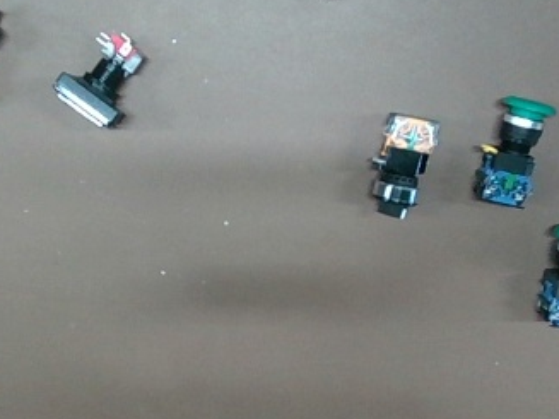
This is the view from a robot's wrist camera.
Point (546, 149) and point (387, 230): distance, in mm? about 136 mm
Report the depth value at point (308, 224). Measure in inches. about 21.0 in
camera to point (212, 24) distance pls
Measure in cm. about 50.0 cm
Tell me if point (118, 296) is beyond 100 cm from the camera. no
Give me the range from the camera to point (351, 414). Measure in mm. about 572 mm
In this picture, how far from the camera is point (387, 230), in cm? about 53.5 cm
